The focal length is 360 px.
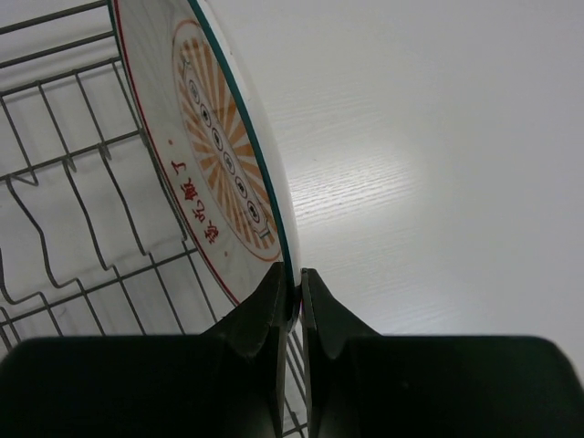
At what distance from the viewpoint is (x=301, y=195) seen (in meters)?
0.34

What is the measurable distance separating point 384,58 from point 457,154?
0.12 m

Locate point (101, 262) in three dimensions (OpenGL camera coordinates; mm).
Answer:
(-175, -35, -316)

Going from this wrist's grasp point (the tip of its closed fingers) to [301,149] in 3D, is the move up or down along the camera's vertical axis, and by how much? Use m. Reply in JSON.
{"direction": "up", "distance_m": 0.092}

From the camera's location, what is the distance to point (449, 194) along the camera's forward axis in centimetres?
36.3

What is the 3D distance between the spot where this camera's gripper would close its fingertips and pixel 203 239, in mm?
109

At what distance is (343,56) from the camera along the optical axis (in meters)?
0.34

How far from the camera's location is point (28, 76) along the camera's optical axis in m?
0.30

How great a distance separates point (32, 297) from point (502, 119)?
465 millimetres

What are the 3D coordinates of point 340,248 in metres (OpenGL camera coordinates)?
(0.041, -0.024, -0.349)

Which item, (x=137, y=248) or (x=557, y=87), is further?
(x=557, y=87)

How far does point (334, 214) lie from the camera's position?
1.138 ft

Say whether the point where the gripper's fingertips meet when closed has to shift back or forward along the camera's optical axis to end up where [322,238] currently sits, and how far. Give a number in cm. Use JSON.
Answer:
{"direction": "forward", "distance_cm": 19.7}

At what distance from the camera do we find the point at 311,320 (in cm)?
9.4

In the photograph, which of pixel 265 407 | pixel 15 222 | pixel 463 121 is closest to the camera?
pixel 265 407

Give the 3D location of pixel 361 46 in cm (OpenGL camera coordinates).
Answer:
(6.1, 17.1, -34.3)

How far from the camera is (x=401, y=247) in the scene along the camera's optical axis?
35.8 cm

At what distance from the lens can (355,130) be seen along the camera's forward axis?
34.6 centimetres

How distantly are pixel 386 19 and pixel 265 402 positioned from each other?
368 mm

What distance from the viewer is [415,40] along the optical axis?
35.1 cm

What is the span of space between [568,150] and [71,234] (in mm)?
504

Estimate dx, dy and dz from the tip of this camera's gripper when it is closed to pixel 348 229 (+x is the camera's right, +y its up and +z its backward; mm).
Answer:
(51, 16, -200)

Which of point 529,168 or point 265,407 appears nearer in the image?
point 265,407

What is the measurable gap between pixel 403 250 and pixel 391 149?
0.332 ft

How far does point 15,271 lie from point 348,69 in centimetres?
35.0

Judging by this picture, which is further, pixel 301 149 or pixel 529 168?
pixel 529 168

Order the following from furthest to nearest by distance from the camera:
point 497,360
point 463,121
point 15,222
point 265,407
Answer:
point 463,121
point 15,222
point 265,407
point 497,360
